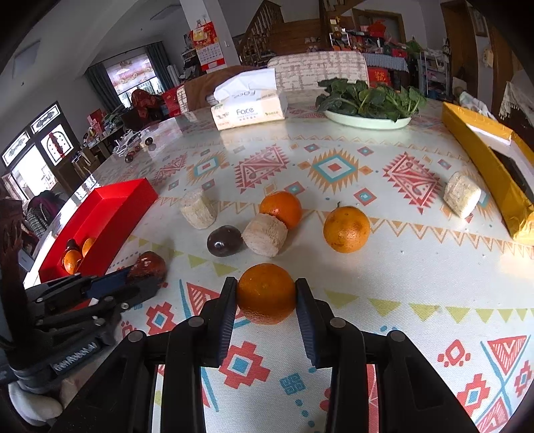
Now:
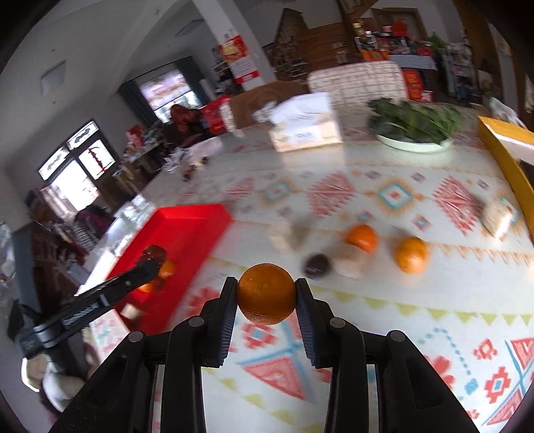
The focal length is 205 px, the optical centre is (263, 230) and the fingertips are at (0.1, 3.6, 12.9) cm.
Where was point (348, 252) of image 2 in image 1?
[264, 225]
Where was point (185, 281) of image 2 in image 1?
[104, 261]
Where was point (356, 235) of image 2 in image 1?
[271, 204]
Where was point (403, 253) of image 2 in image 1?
[335, 227]
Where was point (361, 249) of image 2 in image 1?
[280, 221]
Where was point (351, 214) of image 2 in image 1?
[279, 186]
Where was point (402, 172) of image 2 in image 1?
[347, 146]
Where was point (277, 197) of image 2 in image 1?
[205, 172]
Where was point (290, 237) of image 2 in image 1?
[204, 211]
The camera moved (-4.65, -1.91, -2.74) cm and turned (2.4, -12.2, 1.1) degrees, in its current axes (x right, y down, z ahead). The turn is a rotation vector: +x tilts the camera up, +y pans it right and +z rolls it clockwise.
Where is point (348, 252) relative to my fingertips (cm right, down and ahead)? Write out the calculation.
Match in image 1: (264, 225)
Lens distortion: too large to triangulate
Depth ≈ 16.9 cm
Right of the camera ≈ 7.5 cm
Down from the camera ≈ 2.0 cm
From the fingertips = (right, down, depth) − fingertips = (7.5, 2.0, 16.9) − (0.1, 3.6, 12.9) = (7.4, -1.6, 4.0) cm
Would the fingertips close on that exact spot? no
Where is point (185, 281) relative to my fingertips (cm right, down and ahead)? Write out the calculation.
Match in image 1: (104, 261)
Lens distortion: too large to triangulate
Depth ≈ 25.7 cm
Right of the camera ≈ -10.6 cm
Down from the camera ≈ 7.0 cm
From the fingertips = (right, down, depth) − fingertips = (-10.6, 7.0, 25.7) − (0.1, 3.6, 12.9) = (-10.7, 3.4, 12.8) cm
Would the fingertips close on that exact spot? no
